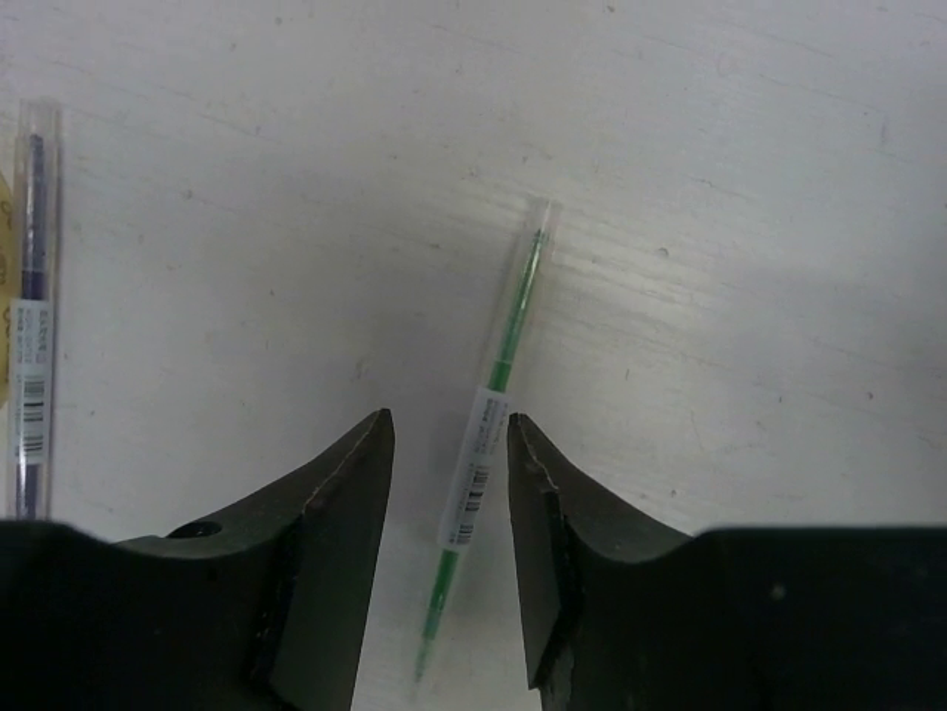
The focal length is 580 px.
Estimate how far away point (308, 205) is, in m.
0.161
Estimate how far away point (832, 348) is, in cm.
16.2
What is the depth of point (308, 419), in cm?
16.9
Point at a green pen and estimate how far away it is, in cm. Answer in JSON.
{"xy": [491, 403], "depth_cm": 16.7}
